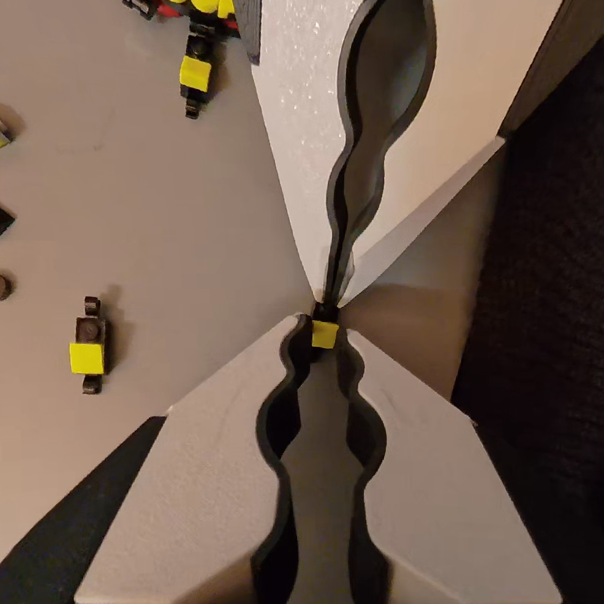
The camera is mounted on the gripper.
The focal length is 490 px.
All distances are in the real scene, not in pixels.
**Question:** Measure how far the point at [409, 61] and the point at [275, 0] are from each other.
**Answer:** 90 mm

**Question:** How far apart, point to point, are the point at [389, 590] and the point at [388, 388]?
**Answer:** 44 mm

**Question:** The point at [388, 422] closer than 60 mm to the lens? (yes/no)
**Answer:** No

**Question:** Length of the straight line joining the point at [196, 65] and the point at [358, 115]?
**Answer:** 61 mm

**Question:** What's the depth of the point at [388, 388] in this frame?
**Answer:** 103 mm

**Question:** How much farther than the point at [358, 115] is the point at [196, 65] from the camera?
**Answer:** 35 mm

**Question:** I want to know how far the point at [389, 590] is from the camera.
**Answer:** 65 mm

